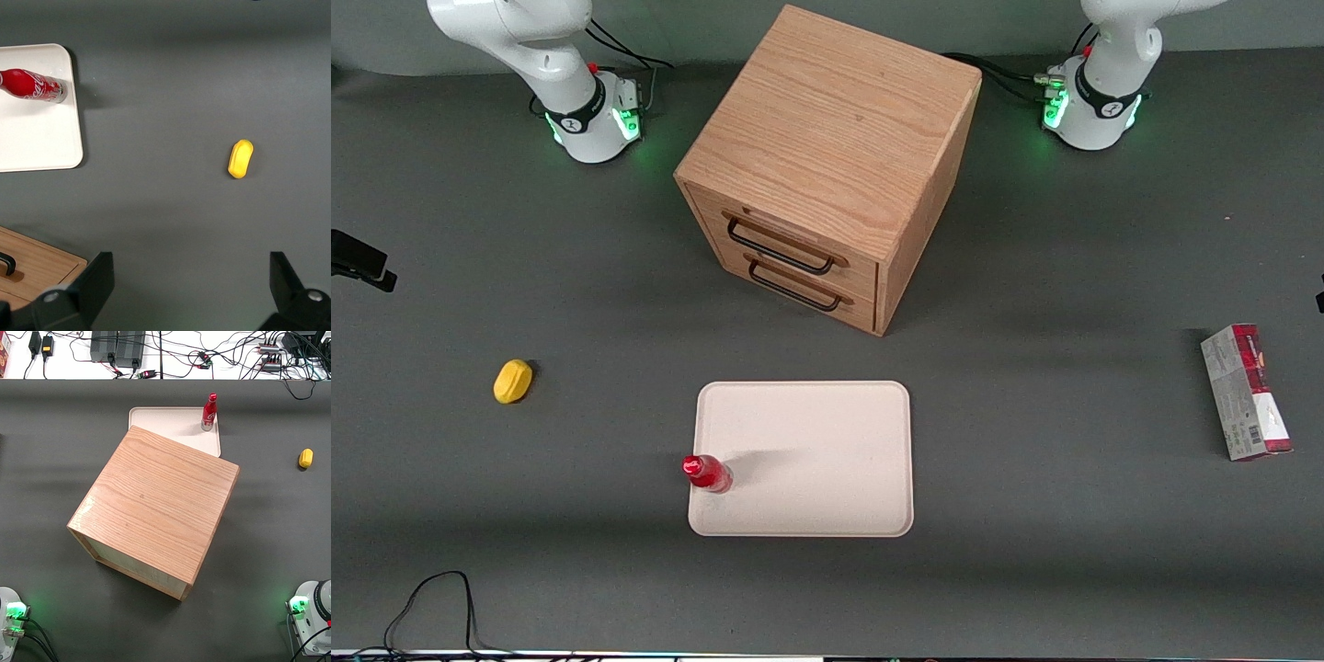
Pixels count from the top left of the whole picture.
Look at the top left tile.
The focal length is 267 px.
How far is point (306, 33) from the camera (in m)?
0.556
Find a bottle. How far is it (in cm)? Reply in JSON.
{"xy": [26, 85], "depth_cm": 45.4}
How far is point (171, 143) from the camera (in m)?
0.595
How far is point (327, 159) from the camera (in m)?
0.597
